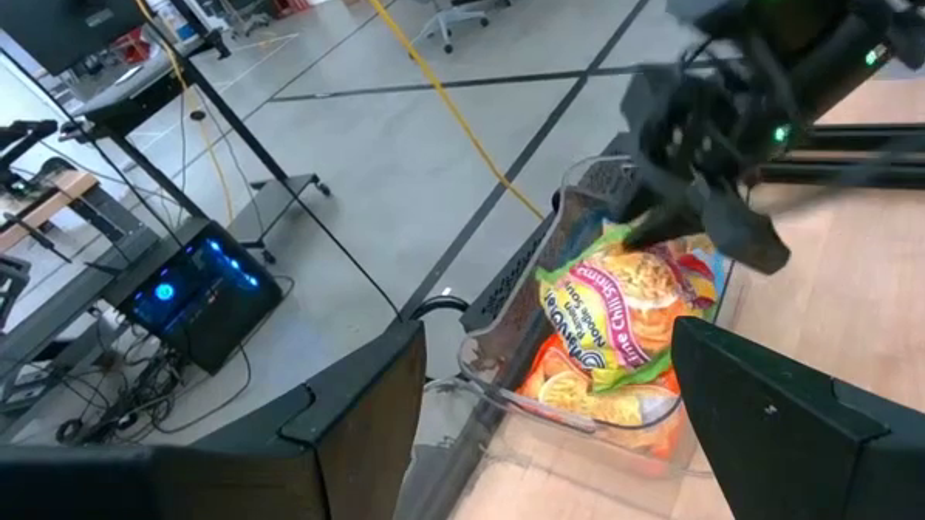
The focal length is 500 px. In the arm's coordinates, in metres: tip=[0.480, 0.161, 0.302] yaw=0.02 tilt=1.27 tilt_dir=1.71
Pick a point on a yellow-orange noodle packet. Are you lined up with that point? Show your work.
Yellow-orange noodle packet: pixel (627, 327)
Going straight down, the gripper lands: below the picture
Gap right in the picture ≈ 0.009 m
Gap up in the picture ≈ 0.170 m
Picture right, in the arm's axes = (cos(yaw), sin(yaw)) = (cos(0.02), sin(0.02)) = (1.000, 0.020)
Picture up, in the arm's axes = (-sin(yaw), cos(yaw)) = (-0.020, 1.000)
Move = gap right × picture right + gap up × picture up = 0.009 × (1.000, 0.020) + 0.170 × (-0.020, 1.000) = (0.006, 0.170) m
Target = tip + move = (0.480, 0.161) + (0.006, 0.170) = (0.486, 0.331) m
Distance to move = √(0.006² + 0.170²) = 0.170 m
Lined up (within 0.02 m)? 0.170 ≥ 0.02, so no
